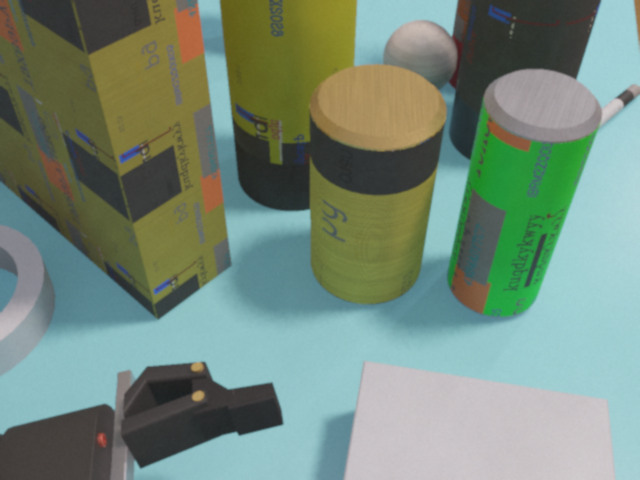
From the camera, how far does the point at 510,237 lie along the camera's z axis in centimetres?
35.5

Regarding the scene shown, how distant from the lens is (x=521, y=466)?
0.30m

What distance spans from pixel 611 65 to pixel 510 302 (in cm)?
29.0

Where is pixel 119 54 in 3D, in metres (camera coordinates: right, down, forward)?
(-0.081, -0.075, 0.289)

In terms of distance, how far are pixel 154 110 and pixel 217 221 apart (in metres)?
0.09

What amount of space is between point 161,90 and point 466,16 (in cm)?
27.9

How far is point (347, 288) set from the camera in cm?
40.1

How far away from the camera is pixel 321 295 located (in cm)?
41.7

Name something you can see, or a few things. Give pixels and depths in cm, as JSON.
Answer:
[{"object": "can", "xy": [520, 188], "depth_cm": 33.2}]

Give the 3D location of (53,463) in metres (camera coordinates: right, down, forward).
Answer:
(-0.092, 0.077, 0.248)

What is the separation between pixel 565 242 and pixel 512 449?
0.599 feet

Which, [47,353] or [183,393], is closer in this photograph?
[183,393]

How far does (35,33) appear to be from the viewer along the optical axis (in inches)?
11.92

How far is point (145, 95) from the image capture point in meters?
0.31

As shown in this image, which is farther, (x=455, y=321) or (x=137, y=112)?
(x=455, y=321)

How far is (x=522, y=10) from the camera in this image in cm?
40.8

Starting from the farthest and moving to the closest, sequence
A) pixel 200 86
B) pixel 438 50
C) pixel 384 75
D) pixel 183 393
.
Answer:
pixel 438 50
pixel 384 75
pixel 200 86
pixel 183 393

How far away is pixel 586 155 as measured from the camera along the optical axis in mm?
327
